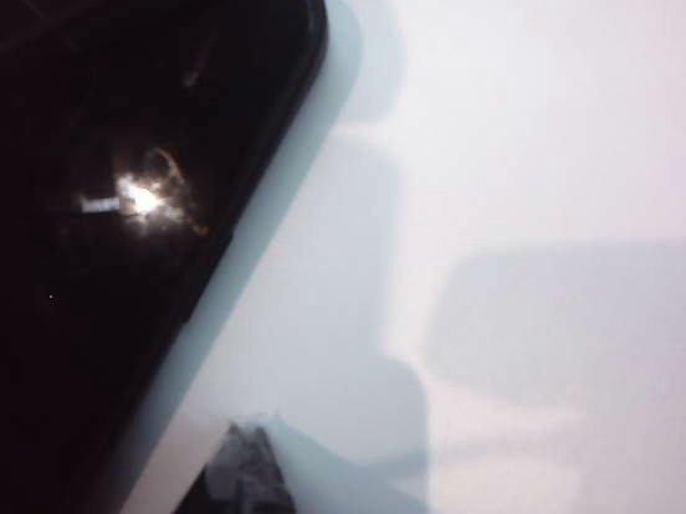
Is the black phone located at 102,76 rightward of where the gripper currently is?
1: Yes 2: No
2
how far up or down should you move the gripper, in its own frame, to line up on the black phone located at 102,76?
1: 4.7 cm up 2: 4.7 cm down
1
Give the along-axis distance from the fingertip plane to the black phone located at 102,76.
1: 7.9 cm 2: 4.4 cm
2
